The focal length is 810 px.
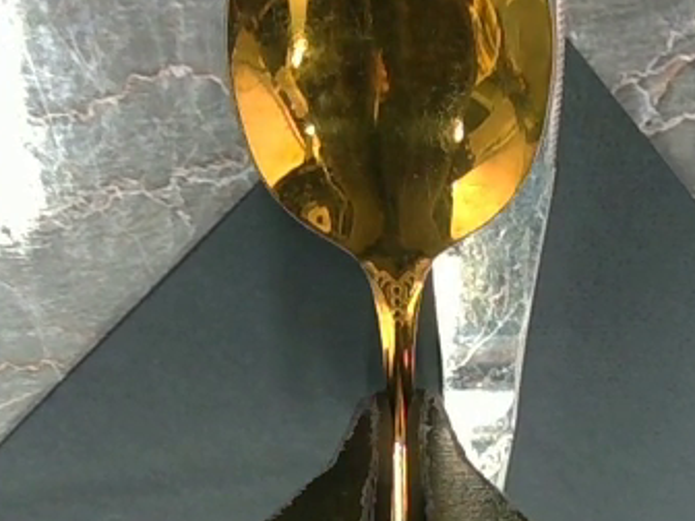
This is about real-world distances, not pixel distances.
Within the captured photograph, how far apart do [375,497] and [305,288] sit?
5.3cm

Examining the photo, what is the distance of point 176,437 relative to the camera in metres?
0.157

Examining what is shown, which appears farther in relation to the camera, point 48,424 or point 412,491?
point 48,424

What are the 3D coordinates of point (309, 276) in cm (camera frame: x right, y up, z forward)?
(-0.6, -0.3, 14.3)

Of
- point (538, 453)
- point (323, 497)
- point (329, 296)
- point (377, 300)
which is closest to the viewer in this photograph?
point (323, 497)

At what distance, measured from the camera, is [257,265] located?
0.141m

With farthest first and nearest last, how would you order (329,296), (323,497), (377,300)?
(329,296) > (377,300) > (323,497)

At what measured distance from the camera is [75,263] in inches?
5.41

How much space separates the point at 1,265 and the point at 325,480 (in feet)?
0.223

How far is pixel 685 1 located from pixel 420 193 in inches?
2.24

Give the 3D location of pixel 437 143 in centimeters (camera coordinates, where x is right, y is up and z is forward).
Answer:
(1.2, 1.5, 10.7)

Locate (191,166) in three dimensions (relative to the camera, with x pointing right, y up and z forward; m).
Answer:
(-0.024, 0.015, 0.132)

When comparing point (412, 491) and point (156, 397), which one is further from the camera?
point (156, 397)

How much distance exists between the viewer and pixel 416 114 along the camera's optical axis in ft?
0.343

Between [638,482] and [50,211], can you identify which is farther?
[638,482]

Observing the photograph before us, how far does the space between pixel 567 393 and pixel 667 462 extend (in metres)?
0.035

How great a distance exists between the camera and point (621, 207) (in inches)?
5.63

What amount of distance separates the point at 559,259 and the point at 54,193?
8.6cm

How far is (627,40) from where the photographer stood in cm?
12.9

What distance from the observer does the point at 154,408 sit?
0.153m

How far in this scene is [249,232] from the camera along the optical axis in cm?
13.8

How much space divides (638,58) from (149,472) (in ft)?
0.385

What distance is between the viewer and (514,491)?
0.571ft
